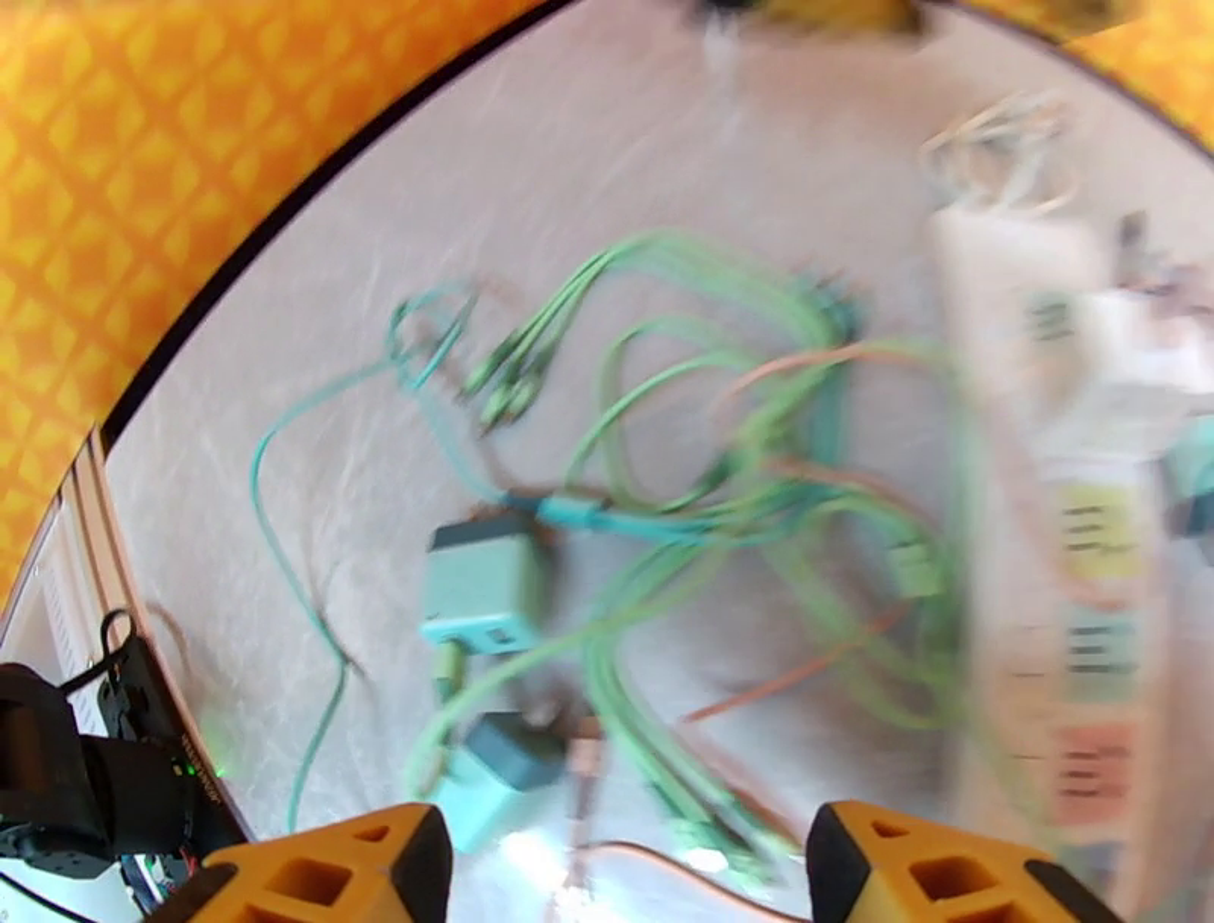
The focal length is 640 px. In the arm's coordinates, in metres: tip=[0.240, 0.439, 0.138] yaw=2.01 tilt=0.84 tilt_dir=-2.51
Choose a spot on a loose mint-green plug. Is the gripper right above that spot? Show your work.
Loose mint-green plug: at (484, 585)
Going straight down, the gripper lands at: (710, 760)
Error right in the picture ≈ -0.070 m
Error up in the picture ≈ 0.060 m
Picture right, in the arm's axes = (cos(yaw), sin(yaw)) = (cos(2.01), sin(2.01)) = (-0.425, 0.905)
Picture up, in the arm's axes = (-sin(yaw), cos(yaw)) = (-0.905, -0.425)
Move = error right × picture right + error up × picture up = -0.070 × (-0.425, 0.905) + 0.060 × (-0.905, -0.425) = (-0.025, -0.089) m
Goal = tip + move = (0.240, 0.439) + (-0.025, -0.089) = (0.215, 0.350) m
Length of the move = √((-0.025)² + (-0.089)²) = 0.092 m
Lined up (within 0.02 m)? 0.092 ≥ 0.02, so no
